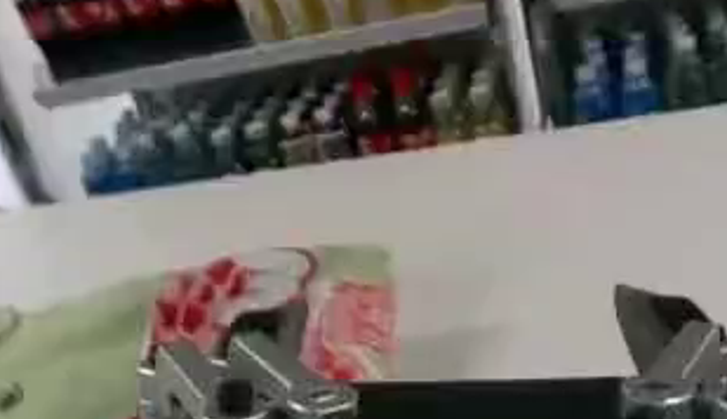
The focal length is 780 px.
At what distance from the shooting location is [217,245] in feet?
1.875

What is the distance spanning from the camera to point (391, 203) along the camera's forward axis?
55.5 centimetres

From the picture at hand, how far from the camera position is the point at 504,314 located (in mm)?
408

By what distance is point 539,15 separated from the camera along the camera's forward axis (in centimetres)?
118.9

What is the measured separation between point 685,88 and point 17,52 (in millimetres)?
1834

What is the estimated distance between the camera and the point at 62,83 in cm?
151.7

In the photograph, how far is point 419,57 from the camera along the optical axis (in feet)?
4.899

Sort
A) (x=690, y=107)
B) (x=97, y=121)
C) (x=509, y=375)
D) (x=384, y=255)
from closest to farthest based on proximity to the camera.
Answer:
(x=509, y=375) < (x=384, y=255) < (x=690, y=107) < (x=97, y=121)

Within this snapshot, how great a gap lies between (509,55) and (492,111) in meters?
0.164

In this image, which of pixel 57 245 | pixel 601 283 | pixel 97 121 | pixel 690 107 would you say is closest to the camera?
pixel 601 283

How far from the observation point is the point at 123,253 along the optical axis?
0.608 metres

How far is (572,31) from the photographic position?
1.411m

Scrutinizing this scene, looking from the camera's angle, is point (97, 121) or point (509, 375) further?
point (97, 121)

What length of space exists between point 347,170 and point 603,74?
2.641ft

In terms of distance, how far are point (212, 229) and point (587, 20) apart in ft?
3.417

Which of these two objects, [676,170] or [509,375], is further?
[676,170]

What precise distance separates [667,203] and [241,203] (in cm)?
32.7

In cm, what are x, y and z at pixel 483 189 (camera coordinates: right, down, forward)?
(8.3, -1.4, 53.4)

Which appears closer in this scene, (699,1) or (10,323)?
(10,323)

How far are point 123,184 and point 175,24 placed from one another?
34.3 cm

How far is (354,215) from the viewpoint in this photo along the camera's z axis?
0.557 metres

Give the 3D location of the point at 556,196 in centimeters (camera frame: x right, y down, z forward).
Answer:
(12.5, -0.8, 49.6)

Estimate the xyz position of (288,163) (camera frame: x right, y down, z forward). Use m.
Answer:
(-0.136, -0.087, 1.475)
